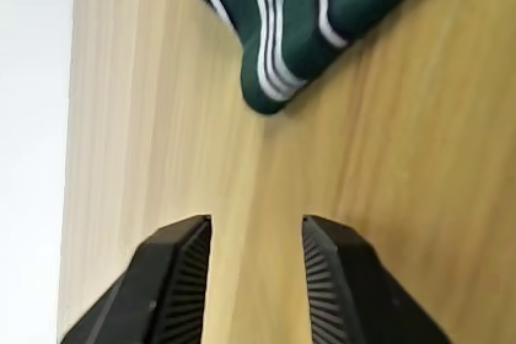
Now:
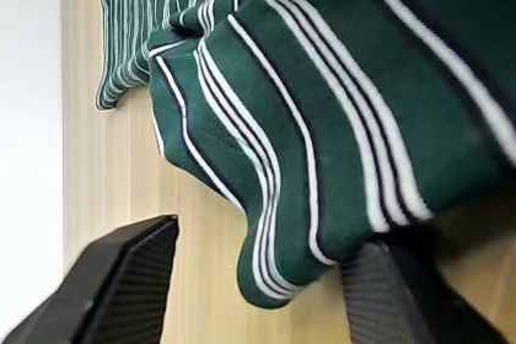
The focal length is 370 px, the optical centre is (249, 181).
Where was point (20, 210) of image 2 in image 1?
[38, 95]
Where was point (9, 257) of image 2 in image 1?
[25, 139]
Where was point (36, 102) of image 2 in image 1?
out of view
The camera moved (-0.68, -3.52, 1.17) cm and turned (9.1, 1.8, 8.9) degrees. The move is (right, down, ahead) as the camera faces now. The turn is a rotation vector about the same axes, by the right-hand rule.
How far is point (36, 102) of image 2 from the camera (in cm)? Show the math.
Same point in image 1: out of view, so can't triangulate
Depth by eye ~ 62.2 cm
